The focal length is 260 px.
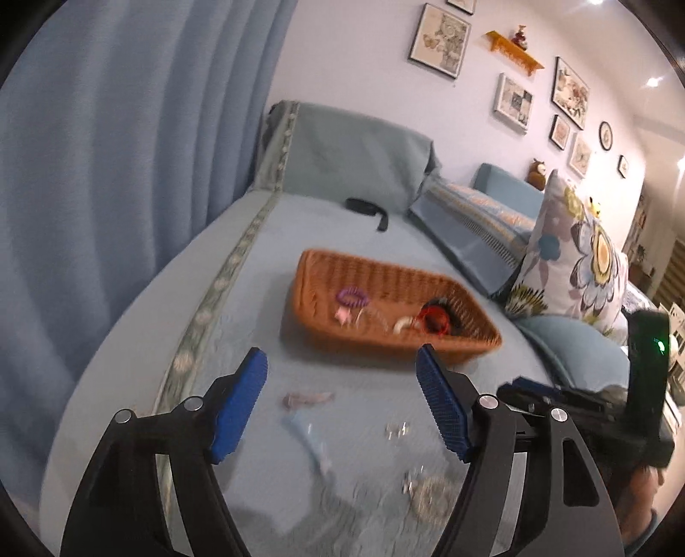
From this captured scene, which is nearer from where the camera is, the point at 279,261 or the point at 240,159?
the point at 279,261

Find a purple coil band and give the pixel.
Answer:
(351, 297)

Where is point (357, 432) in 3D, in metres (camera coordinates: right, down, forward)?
(0.015, 0.148, 0.231)

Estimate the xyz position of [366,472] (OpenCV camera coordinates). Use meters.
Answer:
(0.022, 0.172, 0.194)

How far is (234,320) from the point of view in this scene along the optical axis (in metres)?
0.331

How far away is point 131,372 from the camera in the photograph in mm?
215

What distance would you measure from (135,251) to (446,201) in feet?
3.436

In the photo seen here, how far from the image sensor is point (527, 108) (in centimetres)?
110.0

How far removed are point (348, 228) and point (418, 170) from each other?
63.6 cm

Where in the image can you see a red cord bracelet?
(433,319)

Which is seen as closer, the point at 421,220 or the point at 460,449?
the point at 460,449

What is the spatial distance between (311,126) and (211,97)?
63.0 centimetres

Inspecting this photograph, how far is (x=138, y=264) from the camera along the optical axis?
39.1 cm

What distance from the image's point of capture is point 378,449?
21.7cm

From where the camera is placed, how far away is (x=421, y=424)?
0.251 m

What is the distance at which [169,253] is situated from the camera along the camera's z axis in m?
0.557

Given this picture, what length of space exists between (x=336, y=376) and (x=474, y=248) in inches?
25.44

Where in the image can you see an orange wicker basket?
(308, 279)

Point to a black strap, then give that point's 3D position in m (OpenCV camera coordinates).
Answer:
[366, 208], at (0.102, -0.315, 1.081)

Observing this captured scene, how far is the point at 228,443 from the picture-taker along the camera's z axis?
0.067 m

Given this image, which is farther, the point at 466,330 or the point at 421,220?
the point at 421,220
